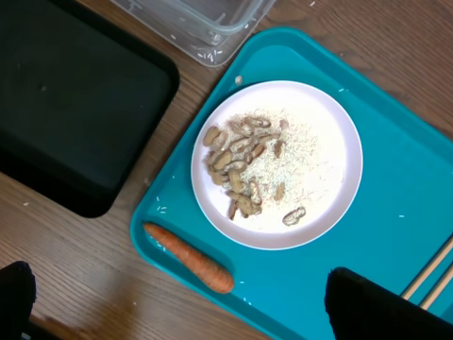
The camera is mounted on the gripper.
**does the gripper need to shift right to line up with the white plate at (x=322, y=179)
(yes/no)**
Yes

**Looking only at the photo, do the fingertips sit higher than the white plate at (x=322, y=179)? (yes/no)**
No

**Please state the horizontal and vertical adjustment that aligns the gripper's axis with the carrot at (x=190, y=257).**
10 millimeters to the right, then 171 millimeters down

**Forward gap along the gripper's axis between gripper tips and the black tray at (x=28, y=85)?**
Approx. 273 millimeters

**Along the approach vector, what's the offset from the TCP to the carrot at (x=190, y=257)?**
Approx. 201 millimeters

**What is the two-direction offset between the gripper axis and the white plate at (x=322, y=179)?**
160 millimeters to the right, then 90 millimeters down

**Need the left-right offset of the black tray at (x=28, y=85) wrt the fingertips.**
169 millimeters to the left

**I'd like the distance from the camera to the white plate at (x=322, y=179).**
Approx. 348 millimeters

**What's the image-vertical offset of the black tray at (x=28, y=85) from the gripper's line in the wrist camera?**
9 millimeters up

